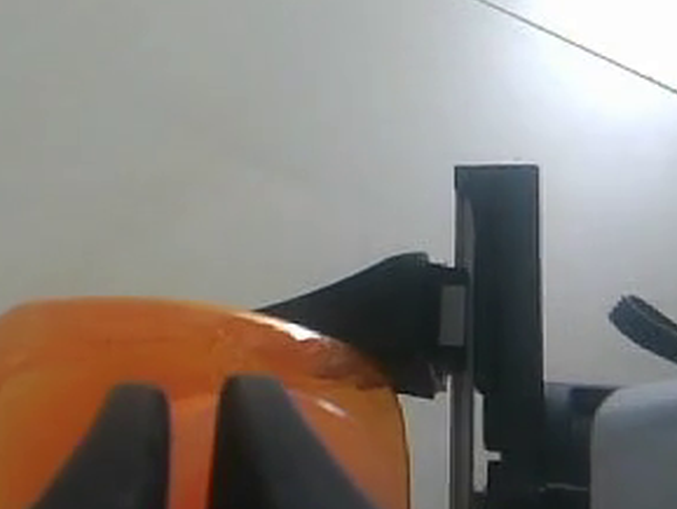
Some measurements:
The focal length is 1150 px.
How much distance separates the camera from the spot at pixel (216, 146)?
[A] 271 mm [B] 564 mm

B

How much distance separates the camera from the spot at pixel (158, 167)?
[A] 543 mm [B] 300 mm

A

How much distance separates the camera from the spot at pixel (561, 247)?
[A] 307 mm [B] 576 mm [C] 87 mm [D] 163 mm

B

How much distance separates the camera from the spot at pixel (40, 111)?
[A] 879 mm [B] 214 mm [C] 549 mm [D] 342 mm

C

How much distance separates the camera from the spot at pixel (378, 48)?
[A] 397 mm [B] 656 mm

B

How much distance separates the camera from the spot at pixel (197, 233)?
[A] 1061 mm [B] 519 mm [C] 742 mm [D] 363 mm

B

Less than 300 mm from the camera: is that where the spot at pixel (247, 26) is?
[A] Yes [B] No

B

